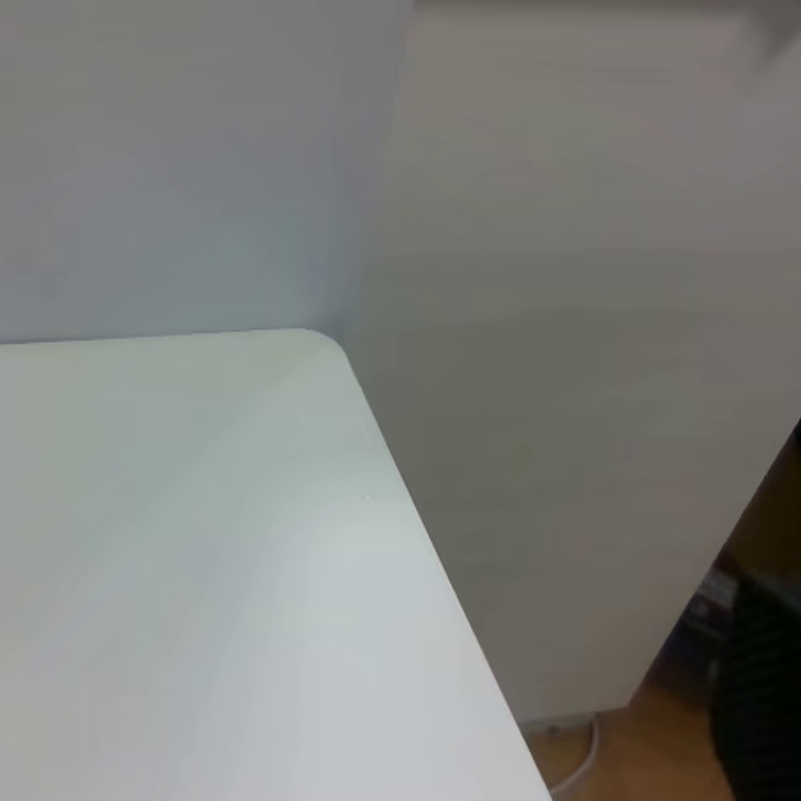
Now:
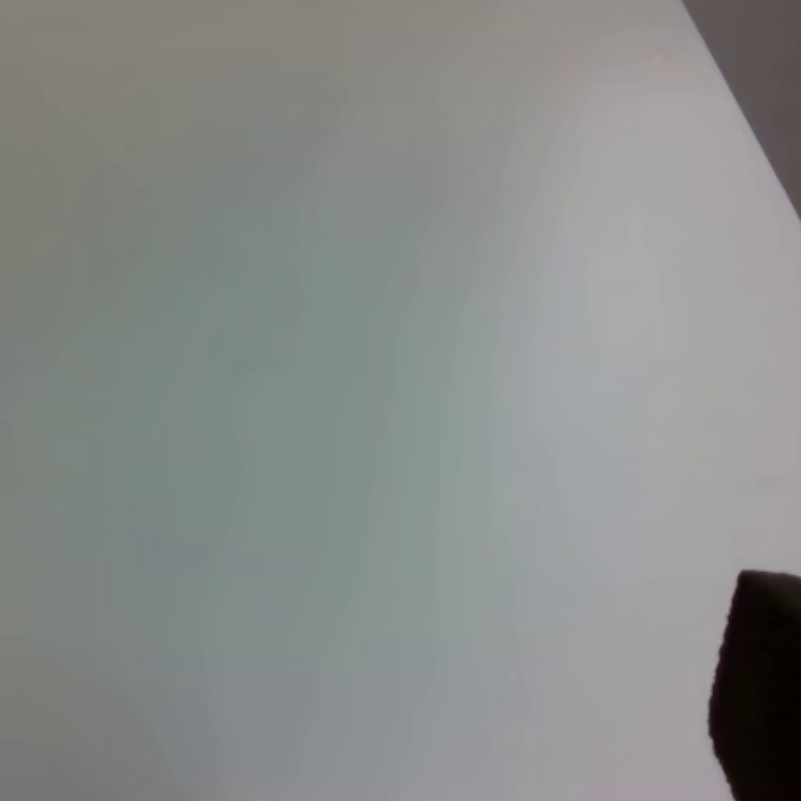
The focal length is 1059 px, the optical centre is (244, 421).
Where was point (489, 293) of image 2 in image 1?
[210, 729]
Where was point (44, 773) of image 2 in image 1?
out of view
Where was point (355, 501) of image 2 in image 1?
out of view
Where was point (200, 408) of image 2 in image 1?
out of view
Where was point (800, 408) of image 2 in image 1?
out of view
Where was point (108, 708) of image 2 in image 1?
out of view
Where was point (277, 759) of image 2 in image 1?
out of view
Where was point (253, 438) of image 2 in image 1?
out of view
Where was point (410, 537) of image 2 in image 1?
out of view
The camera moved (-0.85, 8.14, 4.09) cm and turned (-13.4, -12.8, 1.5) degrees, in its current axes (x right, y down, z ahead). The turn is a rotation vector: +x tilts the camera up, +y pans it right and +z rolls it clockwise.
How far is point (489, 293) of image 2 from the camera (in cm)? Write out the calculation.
Same point in image 1: (210, 729)
Lens distortion: small
Without the rotation = (210, 729) rotated by (13.4, 12.8, -1.5) degrees = (452, 473)
Shift in y = 473 - 293 = 180 px
Pixels from centre = 473 - 421 = 52 px
Depth = (focal length * move down - pixels from centre * move ahead) / shift = (1059 * 8.14 - 52 * 4.09) / 180 = (8620.26 - 212.68) / 180 = 8407.58 / 180 = 46.7 cm
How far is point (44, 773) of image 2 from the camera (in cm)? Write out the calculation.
Same point in image 1: out of view, so can't triangulate
Depth: about 35.3 cm
